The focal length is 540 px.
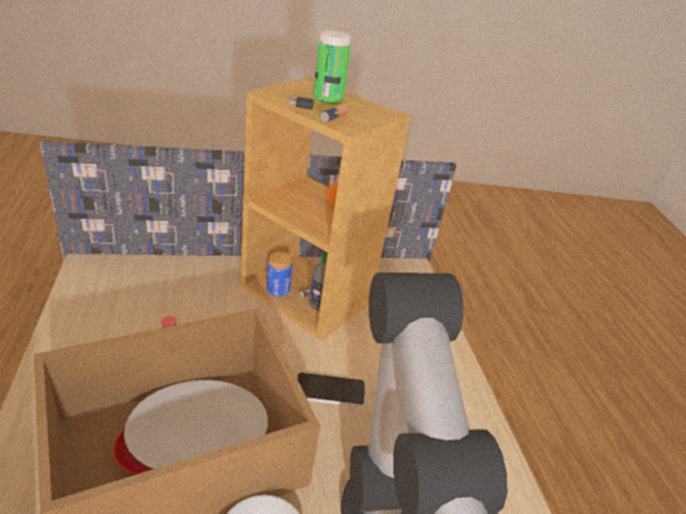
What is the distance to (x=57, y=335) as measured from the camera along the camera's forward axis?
3.832ft

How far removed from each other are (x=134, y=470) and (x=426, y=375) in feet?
1.859

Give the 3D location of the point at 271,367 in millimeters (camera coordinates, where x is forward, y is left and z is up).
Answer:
(1020, 137, -211)

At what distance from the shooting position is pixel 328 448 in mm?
1028

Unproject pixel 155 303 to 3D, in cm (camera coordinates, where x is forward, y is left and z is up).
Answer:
(129.1, 45.2, -11.2)

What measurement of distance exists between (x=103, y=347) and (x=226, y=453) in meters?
0.315

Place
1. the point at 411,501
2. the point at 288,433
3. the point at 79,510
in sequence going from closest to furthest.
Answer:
the point at 411,501, the point at 79,510, the point at 288,433

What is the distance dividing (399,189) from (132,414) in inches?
33.78

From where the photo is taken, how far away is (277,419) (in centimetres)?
103.8

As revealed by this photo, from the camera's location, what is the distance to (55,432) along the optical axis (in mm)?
892

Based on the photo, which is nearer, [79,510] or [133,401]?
[79,510]

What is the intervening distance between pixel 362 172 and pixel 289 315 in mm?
430

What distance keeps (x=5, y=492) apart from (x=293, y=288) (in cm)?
72.8

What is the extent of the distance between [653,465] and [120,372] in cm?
181.6

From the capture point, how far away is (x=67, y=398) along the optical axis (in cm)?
97.3

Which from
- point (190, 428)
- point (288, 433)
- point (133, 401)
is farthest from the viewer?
point (133, 401)

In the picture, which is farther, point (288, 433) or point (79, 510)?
point (288, 433)

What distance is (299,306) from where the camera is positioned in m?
1.327

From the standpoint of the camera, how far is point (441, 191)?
147.3 cm

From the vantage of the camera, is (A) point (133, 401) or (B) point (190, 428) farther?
(A) point (133, 401)

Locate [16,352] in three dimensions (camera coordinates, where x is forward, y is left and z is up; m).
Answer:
(1.905, 1.162, -0.340)

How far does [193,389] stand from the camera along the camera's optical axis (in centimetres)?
105.9

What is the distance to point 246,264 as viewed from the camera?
4.372ft
